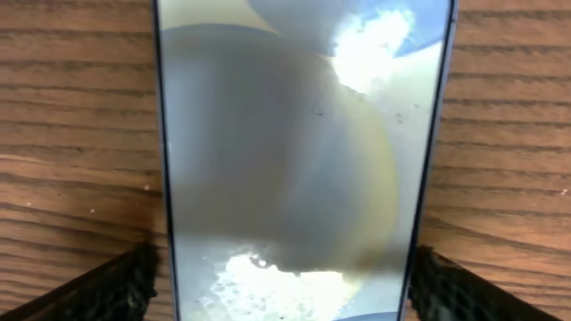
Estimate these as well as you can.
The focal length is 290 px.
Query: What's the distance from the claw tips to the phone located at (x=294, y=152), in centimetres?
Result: 3.9 cm
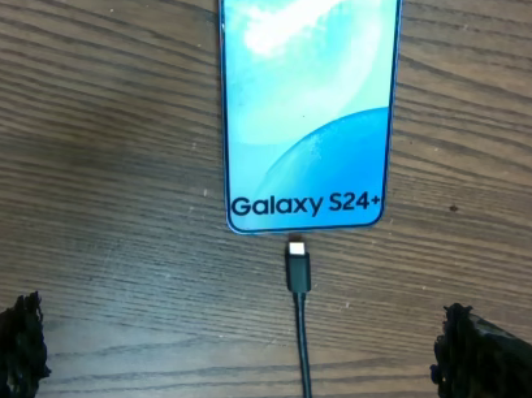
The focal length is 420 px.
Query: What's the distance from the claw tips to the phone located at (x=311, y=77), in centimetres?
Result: 11.9 cm
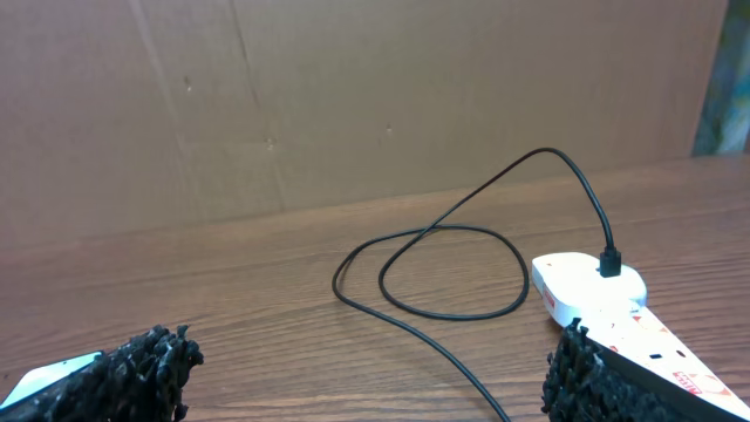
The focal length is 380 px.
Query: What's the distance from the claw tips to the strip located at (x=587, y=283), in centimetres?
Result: 26.5 cm
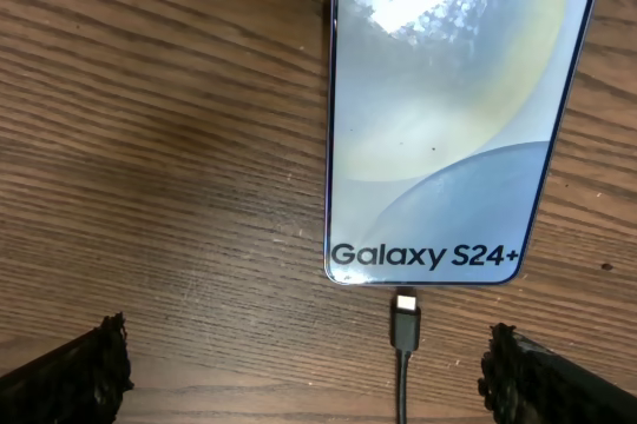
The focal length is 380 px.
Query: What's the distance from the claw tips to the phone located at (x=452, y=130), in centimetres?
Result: 8.2 cm
